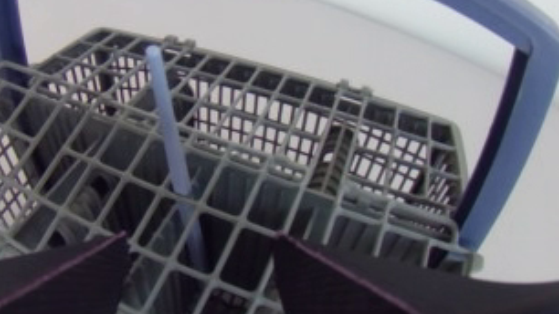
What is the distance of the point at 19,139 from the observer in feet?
0.52

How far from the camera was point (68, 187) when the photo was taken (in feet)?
0.53

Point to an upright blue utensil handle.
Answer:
[172,146]

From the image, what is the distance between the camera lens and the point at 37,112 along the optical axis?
0.547 feet

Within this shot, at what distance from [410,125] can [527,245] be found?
201mm

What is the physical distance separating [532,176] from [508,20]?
0.34 metres

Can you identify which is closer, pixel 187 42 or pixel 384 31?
pixel 187 42

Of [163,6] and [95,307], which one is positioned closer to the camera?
[95,307]

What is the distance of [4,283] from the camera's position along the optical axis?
0.194 ft

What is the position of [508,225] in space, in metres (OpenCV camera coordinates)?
(0.198, 0.059, 0.313)

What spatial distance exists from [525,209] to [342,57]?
25.9cm

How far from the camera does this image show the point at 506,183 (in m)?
0.12

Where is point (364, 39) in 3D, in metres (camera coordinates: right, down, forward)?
(0.111, -0.146, 0.505)

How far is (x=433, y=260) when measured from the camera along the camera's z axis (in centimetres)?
14.9

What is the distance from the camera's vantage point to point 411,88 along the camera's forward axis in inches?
17.24

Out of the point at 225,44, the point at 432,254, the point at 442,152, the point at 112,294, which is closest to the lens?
the point at 112,294

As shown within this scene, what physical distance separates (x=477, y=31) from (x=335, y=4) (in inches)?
8.25

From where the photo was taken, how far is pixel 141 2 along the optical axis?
519 millimetres
